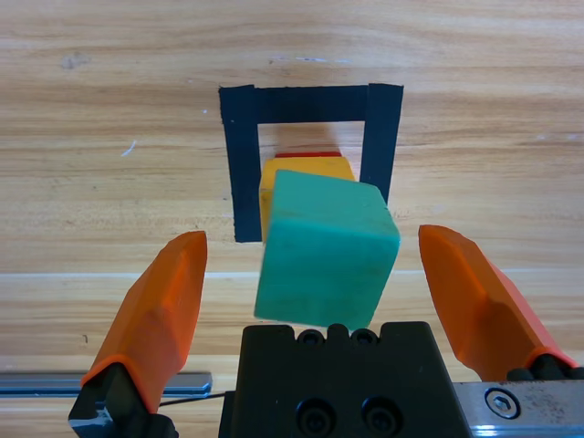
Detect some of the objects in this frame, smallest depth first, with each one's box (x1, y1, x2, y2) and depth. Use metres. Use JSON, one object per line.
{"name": "metal rail", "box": [0, 372, 584, 438], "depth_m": 0.065}
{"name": "green cube", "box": [255, 171, 400, 329], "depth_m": 0.112}
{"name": "yellow cube", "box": [259, 157, 355, 243], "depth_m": 0.194}
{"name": "black tape", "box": [219, 84, 403, 243], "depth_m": 0.205}

